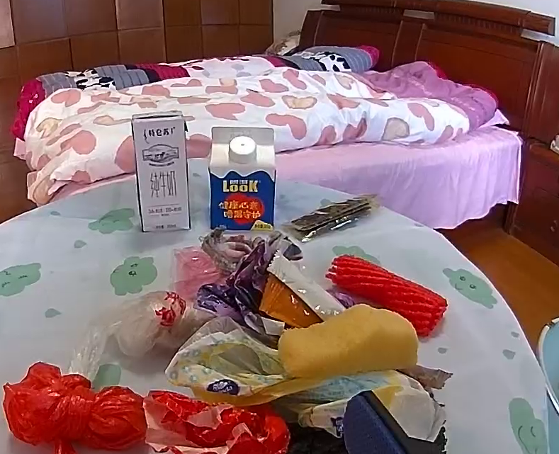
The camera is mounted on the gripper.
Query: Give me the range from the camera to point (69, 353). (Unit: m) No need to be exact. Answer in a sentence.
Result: It's 0.29m away.
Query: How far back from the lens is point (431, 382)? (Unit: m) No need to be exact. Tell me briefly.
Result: About 0.26m from the camera.
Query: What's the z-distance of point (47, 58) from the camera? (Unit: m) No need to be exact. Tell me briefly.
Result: 2.86m or so.
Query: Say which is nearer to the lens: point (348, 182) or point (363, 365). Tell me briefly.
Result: Point (363, 365).
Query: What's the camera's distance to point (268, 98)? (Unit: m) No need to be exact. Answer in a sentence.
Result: I'd estimate 1.35m.
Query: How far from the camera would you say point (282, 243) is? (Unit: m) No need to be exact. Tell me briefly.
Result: Somewhere near 0.34m.
